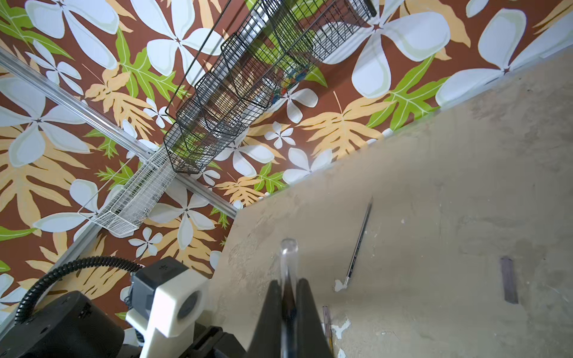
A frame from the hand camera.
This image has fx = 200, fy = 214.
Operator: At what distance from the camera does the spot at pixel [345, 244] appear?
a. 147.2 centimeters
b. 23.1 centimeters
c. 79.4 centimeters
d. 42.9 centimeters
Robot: d
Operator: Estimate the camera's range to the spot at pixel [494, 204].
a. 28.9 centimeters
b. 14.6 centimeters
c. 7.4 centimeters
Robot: a
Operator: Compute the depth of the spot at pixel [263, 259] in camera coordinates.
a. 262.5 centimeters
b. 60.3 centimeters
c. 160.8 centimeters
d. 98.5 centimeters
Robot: b
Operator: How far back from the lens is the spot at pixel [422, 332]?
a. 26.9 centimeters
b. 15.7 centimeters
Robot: a
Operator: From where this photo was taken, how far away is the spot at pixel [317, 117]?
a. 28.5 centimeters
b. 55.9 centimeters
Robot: b
